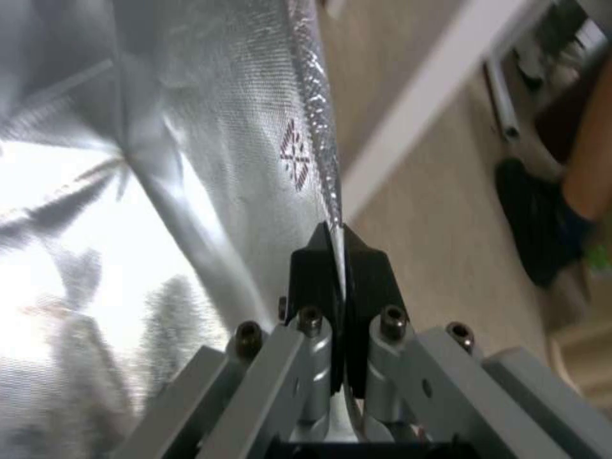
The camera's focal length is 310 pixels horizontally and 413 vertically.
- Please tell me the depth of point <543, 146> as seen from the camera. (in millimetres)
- 1109 mm
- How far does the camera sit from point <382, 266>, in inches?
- 4.4 in
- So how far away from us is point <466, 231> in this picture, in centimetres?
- 63.6 cm
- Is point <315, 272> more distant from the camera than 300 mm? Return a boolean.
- False
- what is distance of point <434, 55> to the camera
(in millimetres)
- 188 mm
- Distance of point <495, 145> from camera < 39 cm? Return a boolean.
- False
